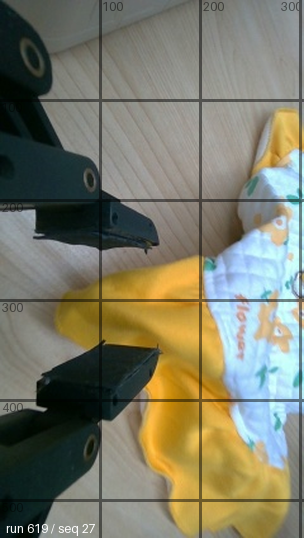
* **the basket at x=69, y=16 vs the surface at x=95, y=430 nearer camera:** the surface at x=95, y=430
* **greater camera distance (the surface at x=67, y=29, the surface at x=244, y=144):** the surface at x=244, y=144
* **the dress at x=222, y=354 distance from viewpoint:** 0.142 m
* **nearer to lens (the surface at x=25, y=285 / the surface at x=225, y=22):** the surface at x=25, y=285
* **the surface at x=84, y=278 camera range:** 0.158 m
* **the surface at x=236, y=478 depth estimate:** 0.172 m
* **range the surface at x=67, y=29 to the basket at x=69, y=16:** 0.010 m
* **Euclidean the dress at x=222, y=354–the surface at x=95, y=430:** 0.089 m
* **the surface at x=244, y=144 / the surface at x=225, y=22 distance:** 0.089 m
